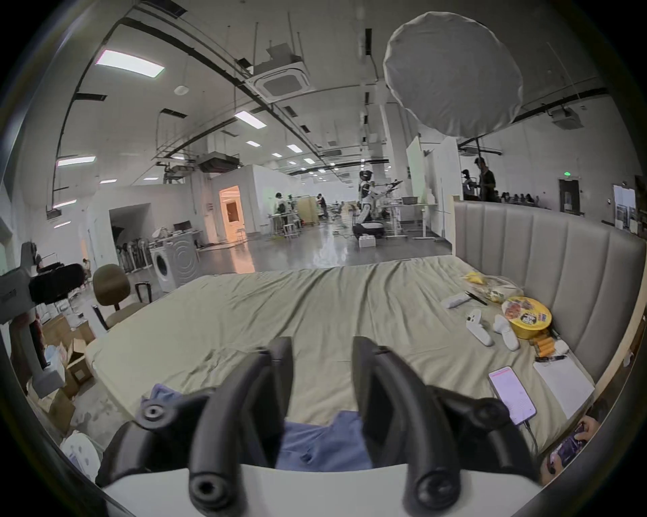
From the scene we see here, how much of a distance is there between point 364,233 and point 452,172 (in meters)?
2.159

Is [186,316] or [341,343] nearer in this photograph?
[341,343]

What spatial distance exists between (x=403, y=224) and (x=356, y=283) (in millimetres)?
4735

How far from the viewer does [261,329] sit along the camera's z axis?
0.627 m

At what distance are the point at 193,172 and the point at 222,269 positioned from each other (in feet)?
18.028

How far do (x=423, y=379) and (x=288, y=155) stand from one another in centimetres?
821.9

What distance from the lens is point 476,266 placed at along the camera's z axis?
0.780m

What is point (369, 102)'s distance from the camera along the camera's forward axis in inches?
200.58

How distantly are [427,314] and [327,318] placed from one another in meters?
0.352

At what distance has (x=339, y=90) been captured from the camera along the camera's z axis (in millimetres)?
4771

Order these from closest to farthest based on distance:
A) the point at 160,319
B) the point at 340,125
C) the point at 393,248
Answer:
the point at 160,319, the point at 393,248, the point at 340,125

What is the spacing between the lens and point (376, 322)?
0.597 m

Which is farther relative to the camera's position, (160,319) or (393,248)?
(393,248)

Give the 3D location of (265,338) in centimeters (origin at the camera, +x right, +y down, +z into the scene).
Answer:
(-19.2, 26.2, 57.8)

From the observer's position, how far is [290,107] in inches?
219.94

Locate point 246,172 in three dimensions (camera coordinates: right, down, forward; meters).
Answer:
(-2.965, -3.346, 6.525)

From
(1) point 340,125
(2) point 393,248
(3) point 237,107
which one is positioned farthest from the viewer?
(1) point 340,125

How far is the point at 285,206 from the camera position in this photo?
6.381m

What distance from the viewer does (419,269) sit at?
95.8 cm

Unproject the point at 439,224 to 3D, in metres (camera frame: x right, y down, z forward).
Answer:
(2.289, -0.681, 3.300)

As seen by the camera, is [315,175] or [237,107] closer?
[237,107]

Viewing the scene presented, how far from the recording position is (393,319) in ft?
1.945

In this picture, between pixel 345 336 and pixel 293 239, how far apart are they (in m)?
5.178
